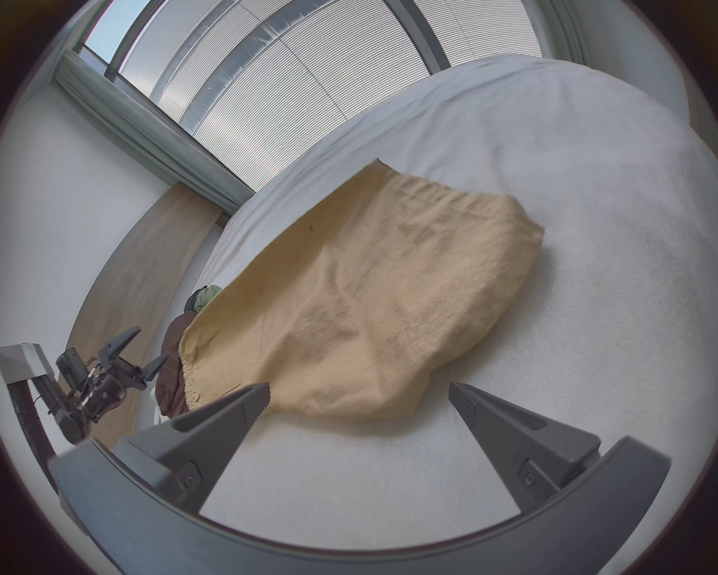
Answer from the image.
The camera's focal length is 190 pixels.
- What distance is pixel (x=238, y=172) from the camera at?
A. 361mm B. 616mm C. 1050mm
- C. 1050mm
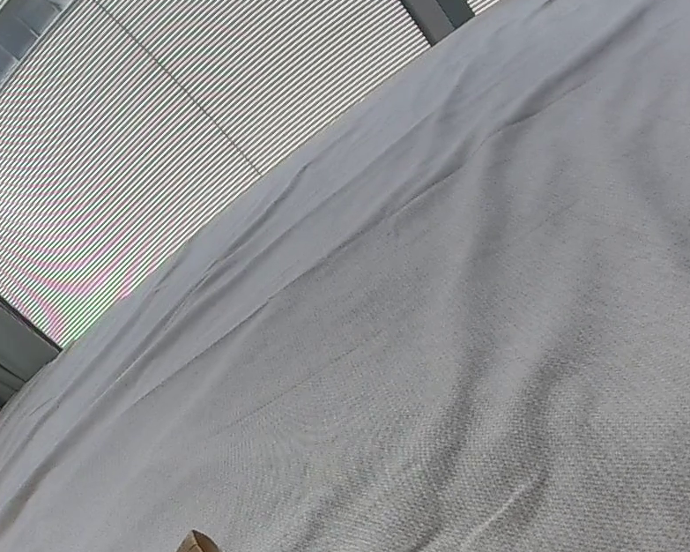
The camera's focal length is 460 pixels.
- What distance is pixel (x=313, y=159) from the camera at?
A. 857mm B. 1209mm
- A. 857mm
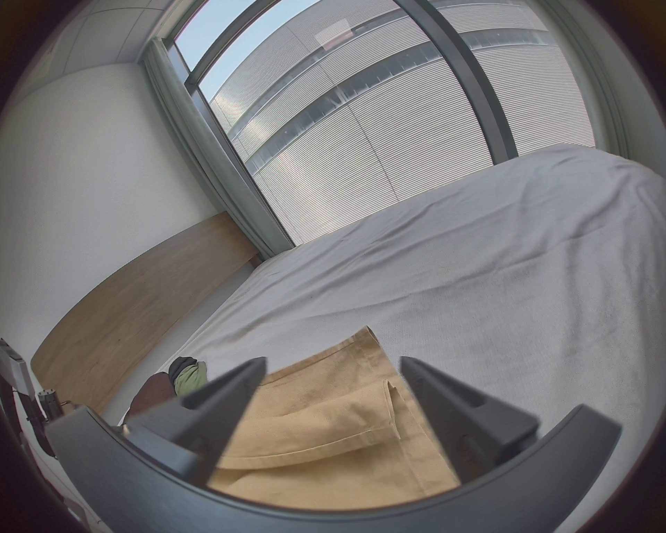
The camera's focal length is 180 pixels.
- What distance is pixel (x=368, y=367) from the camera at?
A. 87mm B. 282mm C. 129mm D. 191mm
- D. 191mm
